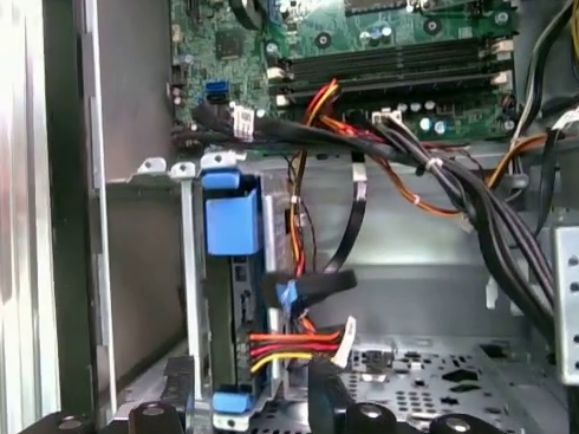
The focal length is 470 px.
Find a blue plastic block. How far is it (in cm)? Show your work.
Pixel: (226, 402)
Edge pixels: (213, 402), (251, 404)
Size in the image = sqrt((251 - 213)**2 + (404 - 402)**2) = 38 px
Physical size ~ 1.8 cm
Distance = focal length * physical size / size in the image = 470 * 1.8 / 38 = 22.3 cm
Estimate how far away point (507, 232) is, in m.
0.239
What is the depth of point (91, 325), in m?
0.224
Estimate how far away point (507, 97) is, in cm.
30.1
